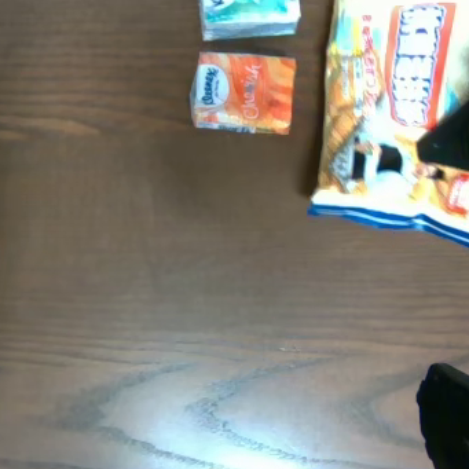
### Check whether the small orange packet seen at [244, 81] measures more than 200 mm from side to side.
No.

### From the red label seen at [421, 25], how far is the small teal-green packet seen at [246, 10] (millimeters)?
About 128 mm.

